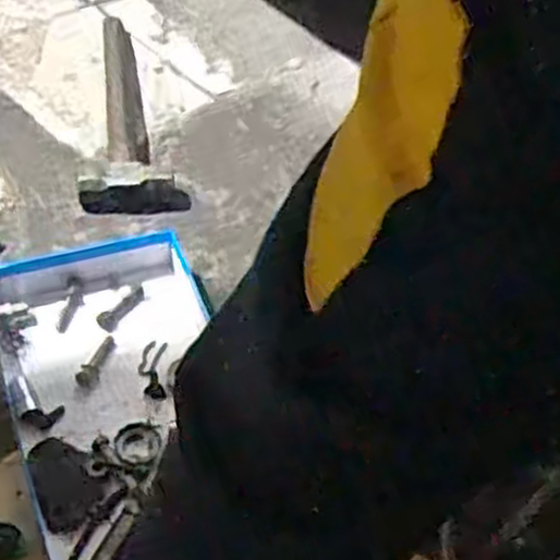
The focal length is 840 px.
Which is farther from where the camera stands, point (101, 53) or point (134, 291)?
point (101, 53)

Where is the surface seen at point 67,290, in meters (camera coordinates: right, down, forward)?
(-0.225, 0.011, 0.872)

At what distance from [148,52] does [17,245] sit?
17.77 inches

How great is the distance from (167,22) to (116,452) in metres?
0.813

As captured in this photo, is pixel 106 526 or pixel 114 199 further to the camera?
pixel 114 199

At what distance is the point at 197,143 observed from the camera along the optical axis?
3.609 ft

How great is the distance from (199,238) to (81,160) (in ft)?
0.731

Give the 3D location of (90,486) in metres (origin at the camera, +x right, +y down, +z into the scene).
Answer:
(-0.166, 0.181, 0.722)

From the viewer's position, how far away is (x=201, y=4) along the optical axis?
1.394 metres

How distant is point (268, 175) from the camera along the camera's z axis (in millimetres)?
1054

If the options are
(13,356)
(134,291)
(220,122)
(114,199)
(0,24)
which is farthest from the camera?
(0,24)

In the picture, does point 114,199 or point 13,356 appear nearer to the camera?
point 13,356

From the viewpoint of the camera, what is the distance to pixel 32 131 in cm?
109.8

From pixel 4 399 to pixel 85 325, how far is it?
122 millimetres

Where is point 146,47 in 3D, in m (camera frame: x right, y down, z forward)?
(-0.202, -0.348, 1.268)

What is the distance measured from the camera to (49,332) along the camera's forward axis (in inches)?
32.99

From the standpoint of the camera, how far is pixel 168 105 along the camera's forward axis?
3.861 ft

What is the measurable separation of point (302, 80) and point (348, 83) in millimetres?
68

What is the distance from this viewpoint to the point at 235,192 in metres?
1.030

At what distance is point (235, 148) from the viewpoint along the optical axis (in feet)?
3.604

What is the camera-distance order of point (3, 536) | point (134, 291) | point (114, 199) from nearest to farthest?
point (3, 536), point (134, 291), point (114, 199)

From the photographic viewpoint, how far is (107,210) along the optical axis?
990 millimetres

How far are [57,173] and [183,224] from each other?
19.7 centimetres
